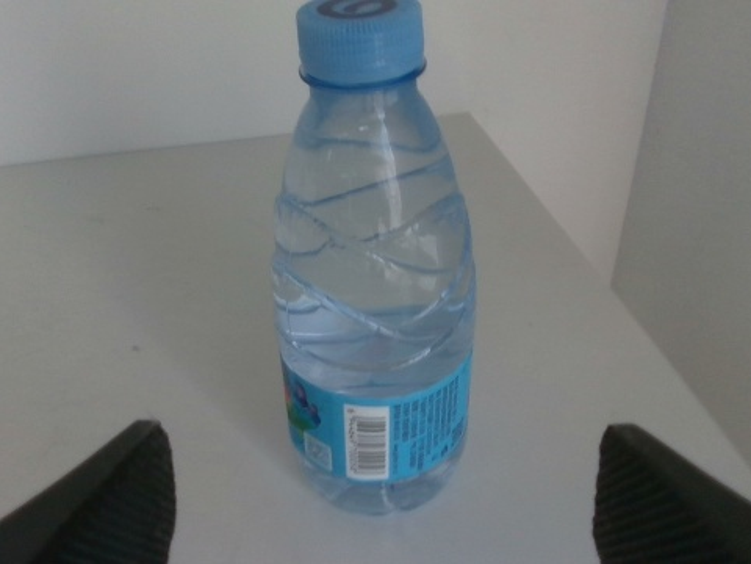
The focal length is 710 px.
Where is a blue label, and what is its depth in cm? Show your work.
Pixel: (382, 439)
Edge pixels: (290, 424), (465, 418)
Apparent span = sqrt((465 - 290)^2 + (424 - 418)^2) = 175 px
Actual span: about 6.0 cm
Distance from the camera = focal length * actual span / apparent span = 710 * 6.0 / 175 = 24.3 cm
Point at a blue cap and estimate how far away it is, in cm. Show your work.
Pixel: (357, 33)
Edge pixels: (299, 43), (423, 43)
Apparent span = 423 - 299 = 124 px
Actual span: about 2.9 cm
Distance from the camera = focal length * actual span / apparent span = 710 * 2.9 / 124 = 16.6 cm
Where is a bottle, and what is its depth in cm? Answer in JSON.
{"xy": [371, 259], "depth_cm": 19.9}
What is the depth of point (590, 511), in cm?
25.6
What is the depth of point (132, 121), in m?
0.513
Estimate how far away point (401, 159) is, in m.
0.186
